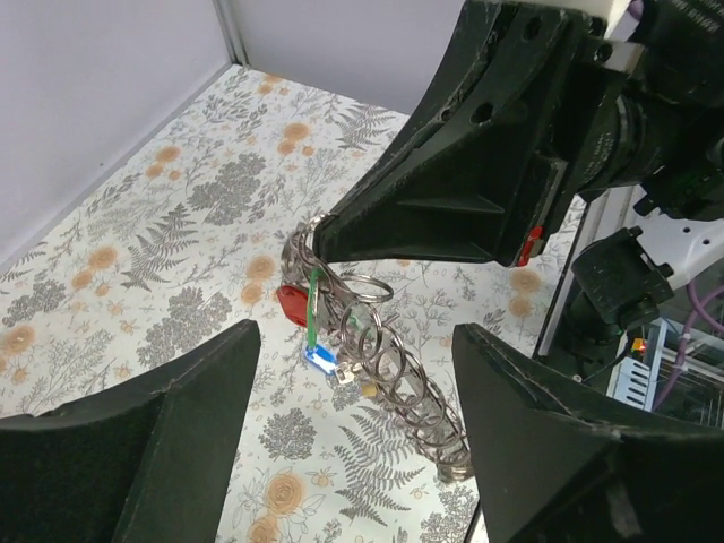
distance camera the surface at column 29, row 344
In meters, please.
0.564 m
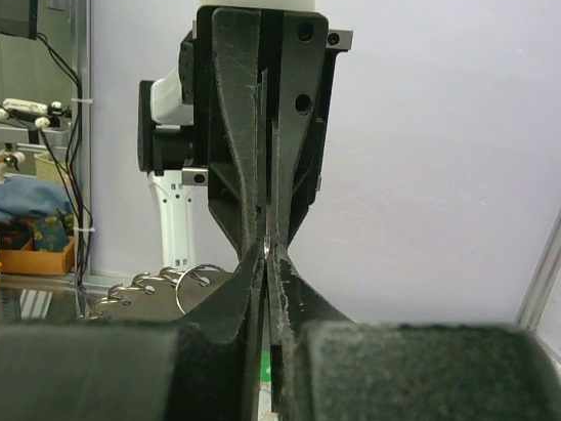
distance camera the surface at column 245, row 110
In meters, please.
0.175 m
